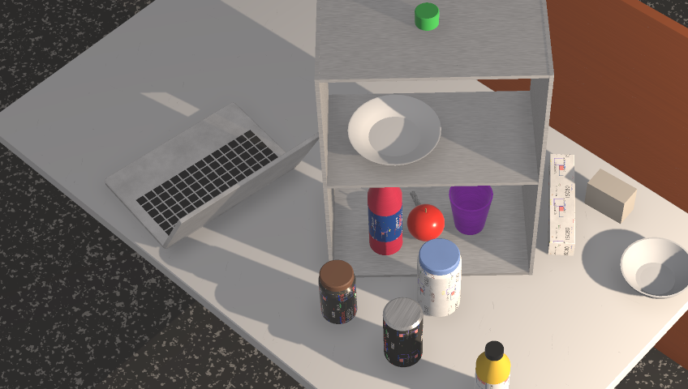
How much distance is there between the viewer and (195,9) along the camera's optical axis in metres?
3.050

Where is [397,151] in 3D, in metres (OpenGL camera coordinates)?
(0.089, 0.072, -2.448)

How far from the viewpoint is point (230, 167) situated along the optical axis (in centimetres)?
276.8

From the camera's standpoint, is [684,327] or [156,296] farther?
[156,296]

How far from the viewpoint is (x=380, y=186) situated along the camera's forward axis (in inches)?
95.02

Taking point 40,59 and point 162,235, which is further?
point 40,59

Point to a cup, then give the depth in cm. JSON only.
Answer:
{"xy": [470, 207], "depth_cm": 268.0}

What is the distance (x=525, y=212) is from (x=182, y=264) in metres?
0.622

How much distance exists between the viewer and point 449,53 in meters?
2.236

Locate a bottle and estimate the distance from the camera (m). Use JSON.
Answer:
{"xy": [385, 220], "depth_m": 2.554}

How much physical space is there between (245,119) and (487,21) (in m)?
0.711

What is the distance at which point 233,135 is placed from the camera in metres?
2.817

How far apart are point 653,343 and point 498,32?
0.641m

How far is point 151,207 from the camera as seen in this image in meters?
2.717

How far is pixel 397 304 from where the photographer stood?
2.432 m

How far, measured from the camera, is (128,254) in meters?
3.563

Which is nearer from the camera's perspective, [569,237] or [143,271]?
[569,237]

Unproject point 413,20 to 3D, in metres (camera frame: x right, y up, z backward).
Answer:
(0.107, 0.269, -2.281)

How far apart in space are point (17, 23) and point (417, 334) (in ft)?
6.725
